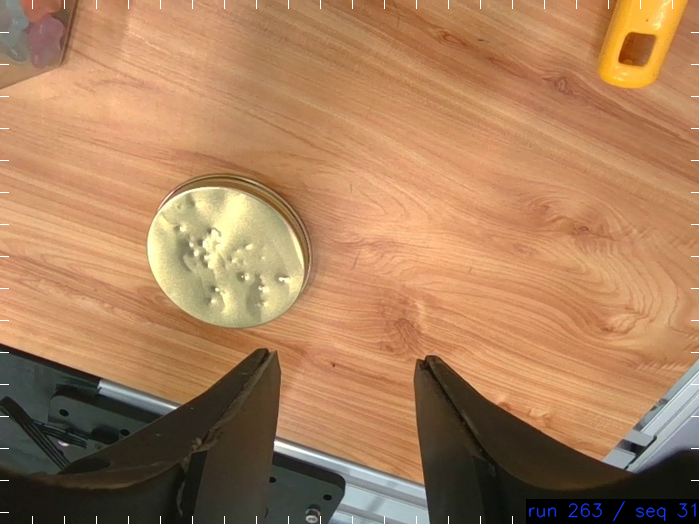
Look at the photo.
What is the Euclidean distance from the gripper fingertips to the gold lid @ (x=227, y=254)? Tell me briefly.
Roughly 14.9 cm.
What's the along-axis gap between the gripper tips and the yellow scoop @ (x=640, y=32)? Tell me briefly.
Around 12.3 cm to go.
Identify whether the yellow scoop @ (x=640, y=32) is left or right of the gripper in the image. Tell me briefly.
Going by the photo, right.
